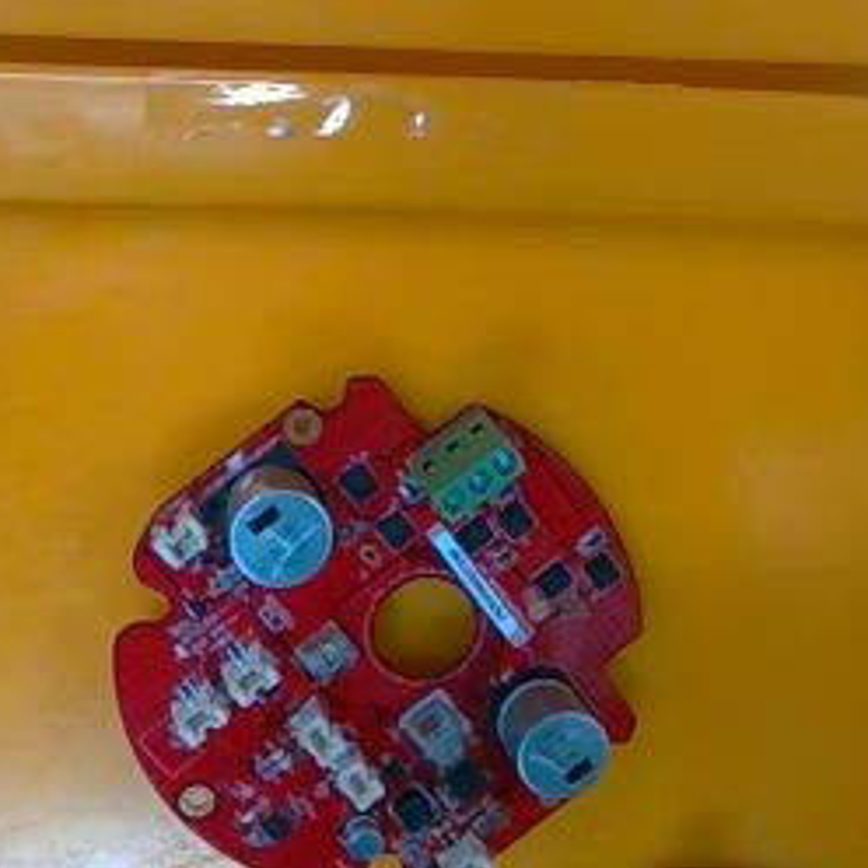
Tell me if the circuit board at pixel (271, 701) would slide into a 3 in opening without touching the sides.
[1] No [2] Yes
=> 1
